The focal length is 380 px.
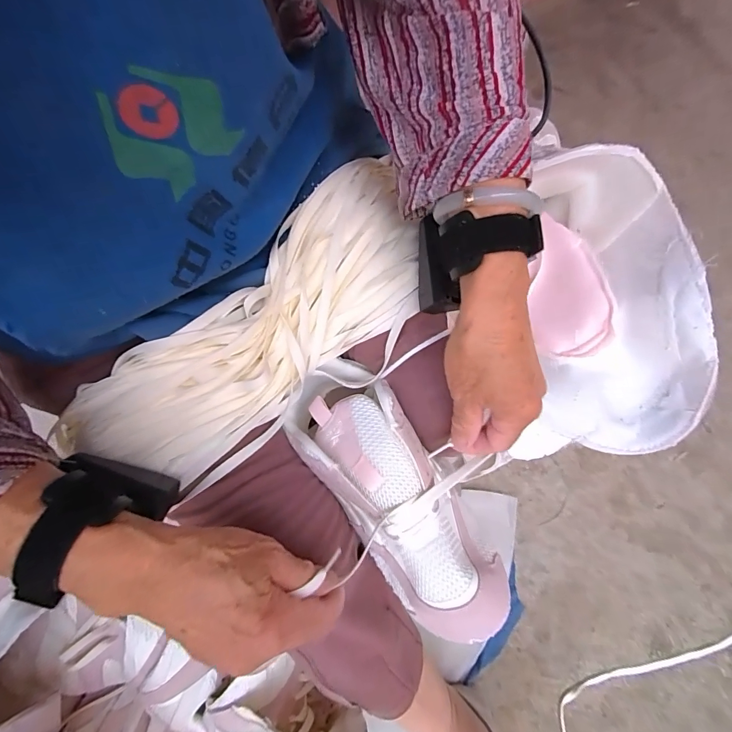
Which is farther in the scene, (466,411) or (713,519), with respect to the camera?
(713,519)

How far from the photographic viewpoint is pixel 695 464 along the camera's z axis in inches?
26.46

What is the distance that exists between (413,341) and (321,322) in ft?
0.256

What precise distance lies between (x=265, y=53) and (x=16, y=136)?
0.123 meters

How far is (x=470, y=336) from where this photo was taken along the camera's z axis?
0.235 meters

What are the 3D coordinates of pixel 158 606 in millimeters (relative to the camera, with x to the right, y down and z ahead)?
(-109, 126, 202)

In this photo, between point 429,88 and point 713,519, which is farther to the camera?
point 713,519

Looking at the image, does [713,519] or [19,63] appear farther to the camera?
[713,519]

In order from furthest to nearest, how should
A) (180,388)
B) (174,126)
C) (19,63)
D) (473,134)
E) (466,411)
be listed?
(180,388)
(466,411)
(473,134)
(174,126)
(19,63)

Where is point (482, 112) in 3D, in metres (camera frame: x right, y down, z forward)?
(0.064, -0.140, 0.212)

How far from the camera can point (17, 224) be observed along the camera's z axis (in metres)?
0.170

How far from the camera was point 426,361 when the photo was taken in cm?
31.9

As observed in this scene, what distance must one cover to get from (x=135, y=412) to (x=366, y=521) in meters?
0.197

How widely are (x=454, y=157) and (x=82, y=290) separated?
0.217 meters

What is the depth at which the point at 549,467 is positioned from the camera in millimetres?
654

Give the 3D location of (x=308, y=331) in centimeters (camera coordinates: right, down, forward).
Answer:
(-4.7, -2.8, 31.5)

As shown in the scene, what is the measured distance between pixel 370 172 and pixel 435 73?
4.35 inches

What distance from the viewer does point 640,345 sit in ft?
0.913

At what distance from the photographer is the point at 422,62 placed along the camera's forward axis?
0.752 ft

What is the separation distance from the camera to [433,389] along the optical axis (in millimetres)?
318

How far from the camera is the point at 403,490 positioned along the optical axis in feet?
0.948

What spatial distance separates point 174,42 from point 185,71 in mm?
11

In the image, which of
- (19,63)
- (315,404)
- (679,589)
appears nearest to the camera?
(19,63)
